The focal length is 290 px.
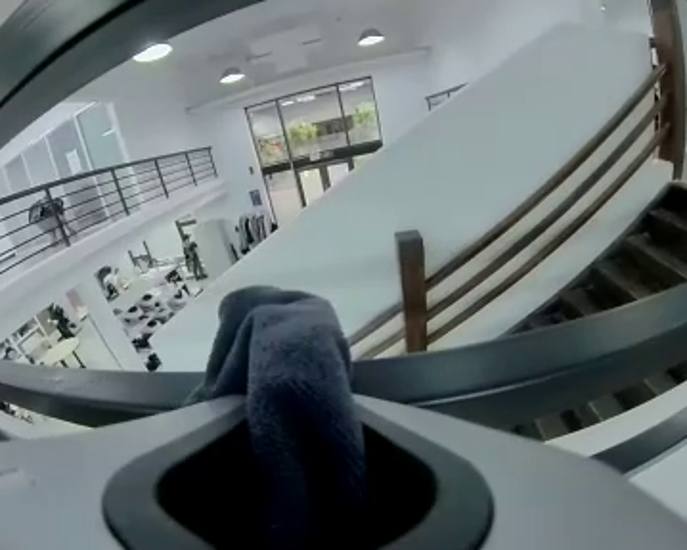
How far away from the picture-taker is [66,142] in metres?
3.789

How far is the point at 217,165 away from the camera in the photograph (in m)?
7.043

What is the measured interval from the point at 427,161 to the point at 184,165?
6.257 meters

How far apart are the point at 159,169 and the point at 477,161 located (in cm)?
563.9

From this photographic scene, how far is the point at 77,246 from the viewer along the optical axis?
2.752 m

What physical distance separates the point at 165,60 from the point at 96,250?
14.491 ft

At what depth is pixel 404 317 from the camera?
1.744 metres

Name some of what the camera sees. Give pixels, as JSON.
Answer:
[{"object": "cloth", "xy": [286, 338]}, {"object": "handrail", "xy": [586, 342]}]

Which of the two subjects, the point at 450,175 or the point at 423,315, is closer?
the point at 450,175

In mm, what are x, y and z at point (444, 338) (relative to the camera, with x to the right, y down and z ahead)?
(664, 414, 1863)

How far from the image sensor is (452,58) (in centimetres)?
447.1

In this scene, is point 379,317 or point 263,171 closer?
point 379,317

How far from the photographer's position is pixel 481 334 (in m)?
1.830

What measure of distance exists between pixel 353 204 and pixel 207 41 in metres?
5.609

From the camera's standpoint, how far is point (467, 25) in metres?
3.502

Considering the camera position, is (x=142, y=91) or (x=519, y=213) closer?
(x=519, y=213)

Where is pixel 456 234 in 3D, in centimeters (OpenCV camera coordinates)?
(63.8, -22.0, 159.3)

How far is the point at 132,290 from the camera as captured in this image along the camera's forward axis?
13.494ft
